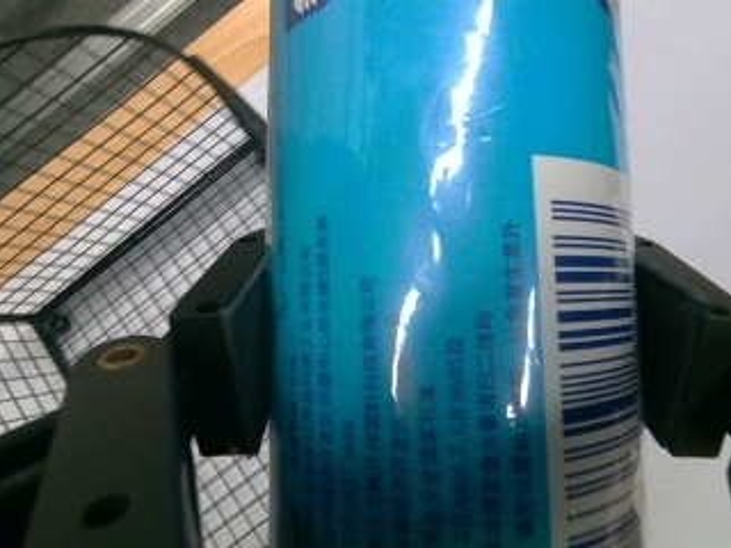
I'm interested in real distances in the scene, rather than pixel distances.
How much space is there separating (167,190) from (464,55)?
12.01 inches

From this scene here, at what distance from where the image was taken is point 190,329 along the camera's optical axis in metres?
0.075

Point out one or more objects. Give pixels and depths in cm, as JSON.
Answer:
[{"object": "can", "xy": [444, 275], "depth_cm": 6.6}]

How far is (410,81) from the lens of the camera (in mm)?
68

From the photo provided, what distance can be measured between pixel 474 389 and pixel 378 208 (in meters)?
0.028

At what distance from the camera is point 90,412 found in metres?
0.064

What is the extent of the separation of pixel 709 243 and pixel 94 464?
0.316 metres

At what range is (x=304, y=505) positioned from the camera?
0.074 m

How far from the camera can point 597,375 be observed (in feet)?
0.225

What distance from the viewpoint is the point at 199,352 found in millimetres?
77

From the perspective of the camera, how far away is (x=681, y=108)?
0.911 feet

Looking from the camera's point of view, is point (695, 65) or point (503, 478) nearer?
point (503, 478)

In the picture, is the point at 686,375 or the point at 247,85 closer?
the point at 686,375

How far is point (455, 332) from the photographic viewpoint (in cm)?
6.5

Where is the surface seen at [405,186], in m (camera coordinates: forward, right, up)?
(0.068, 0.006, 0.012)

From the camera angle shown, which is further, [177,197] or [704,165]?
[177,197]

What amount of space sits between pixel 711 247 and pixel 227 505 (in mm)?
327

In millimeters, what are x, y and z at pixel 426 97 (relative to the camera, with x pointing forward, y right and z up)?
(68, 8, 24)
